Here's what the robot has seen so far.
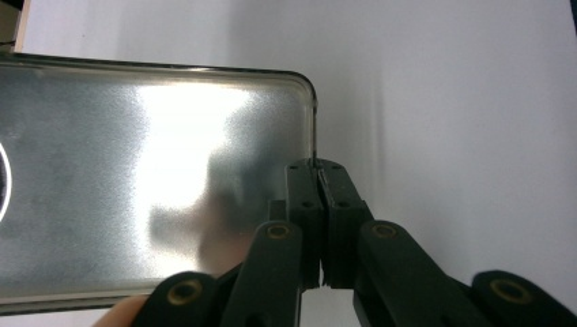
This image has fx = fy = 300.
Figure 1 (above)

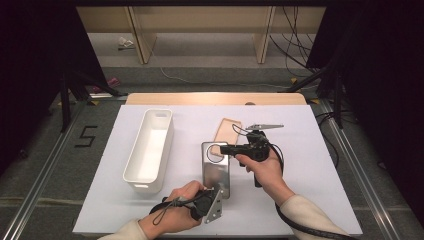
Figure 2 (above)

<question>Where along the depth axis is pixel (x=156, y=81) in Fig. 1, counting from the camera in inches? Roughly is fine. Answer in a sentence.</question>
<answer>Pixel (x=156, y=81) in Fig. 1 lies at roughly 4 inches from the camera.</answer>
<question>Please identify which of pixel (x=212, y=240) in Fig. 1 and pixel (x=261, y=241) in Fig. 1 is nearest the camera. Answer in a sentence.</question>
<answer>Measured from the camera, the closer of pixel (x=212, y=240) in Fig. 1 and pixel (x=261, y=241) in Fig. 1 is pixel (x=261, y=241) in Fig. 1.</answer>
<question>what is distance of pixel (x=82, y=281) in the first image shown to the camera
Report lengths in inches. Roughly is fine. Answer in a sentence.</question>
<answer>Pixel (x=82, y=281) in the first image shown appears at a camera distance of 4 inches.</answer>
